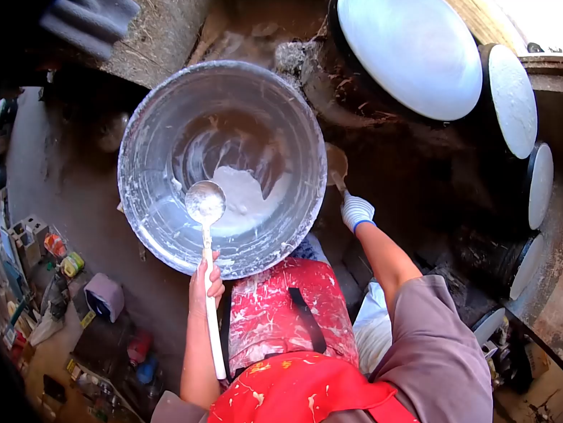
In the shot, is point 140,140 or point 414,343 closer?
point 414,343

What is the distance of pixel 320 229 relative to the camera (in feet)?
4.06

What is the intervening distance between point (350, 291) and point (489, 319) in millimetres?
752

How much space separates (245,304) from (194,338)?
0.668 ft

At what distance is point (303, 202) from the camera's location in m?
0.55

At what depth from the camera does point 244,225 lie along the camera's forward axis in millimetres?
665

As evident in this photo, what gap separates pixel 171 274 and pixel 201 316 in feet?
3.58

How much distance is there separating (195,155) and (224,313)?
453 mm

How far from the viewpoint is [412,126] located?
722 mm

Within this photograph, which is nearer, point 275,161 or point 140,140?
point 140,140

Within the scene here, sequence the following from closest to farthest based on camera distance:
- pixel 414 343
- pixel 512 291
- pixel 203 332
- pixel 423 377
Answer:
pixel 423 377, pixel 414 343, pixel 203 332, pixel 512 291

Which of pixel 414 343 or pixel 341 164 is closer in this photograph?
pixel 414 343

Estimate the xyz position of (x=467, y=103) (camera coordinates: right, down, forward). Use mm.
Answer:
(388, -245, 305)

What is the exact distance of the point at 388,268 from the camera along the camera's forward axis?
34.3 cm

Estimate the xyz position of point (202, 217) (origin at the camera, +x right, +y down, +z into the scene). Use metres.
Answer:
(-0.180, 0.012, 0.483)

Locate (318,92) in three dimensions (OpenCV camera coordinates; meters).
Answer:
(0.098, -0.348, 0.571)

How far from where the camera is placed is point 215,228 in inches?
26.10

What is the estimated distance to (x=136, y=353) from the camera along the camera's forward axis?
1086 millimetres

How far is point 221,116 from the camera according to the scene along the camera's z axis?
23.37 inches

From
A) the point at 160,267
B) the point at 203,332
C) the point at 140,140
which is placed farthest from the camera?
the point at 160,267

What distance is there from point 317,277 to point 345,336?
0.23 meters

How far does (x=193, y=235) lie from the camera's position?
631 mm

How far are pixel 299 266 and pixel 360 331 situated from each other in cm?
38.7
